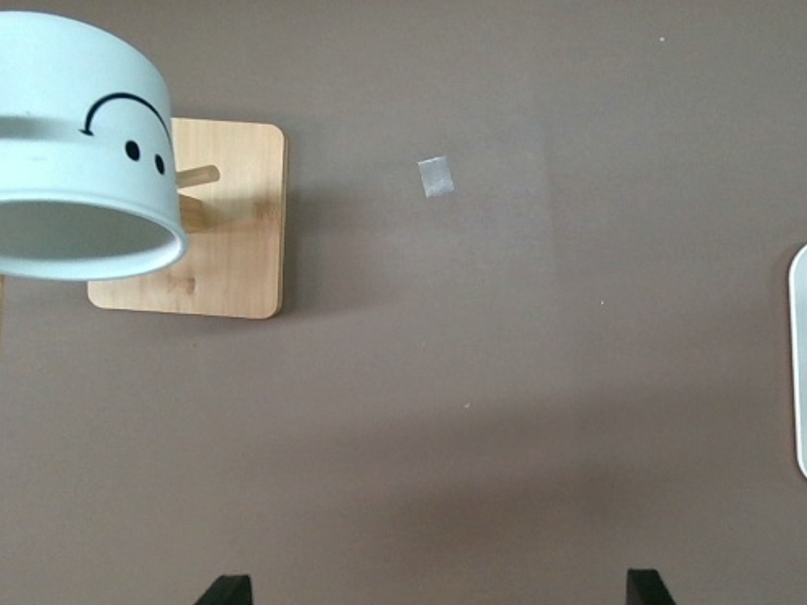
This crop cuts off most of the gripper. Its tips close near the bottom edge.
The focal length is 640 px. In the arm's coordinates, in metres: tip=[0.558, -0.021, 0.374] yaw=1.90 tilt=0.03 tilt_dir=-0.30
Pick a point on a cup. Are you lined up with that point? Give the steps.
Cup: pixel (62, 144)
Spot straight below the gripper: (480, 370)
Offset right in the picture ≈ -0.154 m
Offset up in the picture ≈ 0.134 m
Picture right, in the arm's axes = (cos(yaw), sin(yaw)) = (cos(1.90), sin(1.90)) = (-0.323, 0.946)
Picture up, in the arm's axes = (-sin(yaw), cos(yaw)) = (-0.946, -0.323)
Move = offset right × picture right + offset up × picture up = -0.154 × (-0.323, 0.946) + 0.134 × (-0.946, -0.323) = (-0.077, -0.189) m
Target = tip + move = (0.558, -0.021) + (-0.077, -0.189) = (0.481, -0.210) m
Length of the move = √((-0.077)² + (-0.189)²) = 0.204 m
Lined up (within 0.02 m)? 0.204 ≥ 0.02, so no
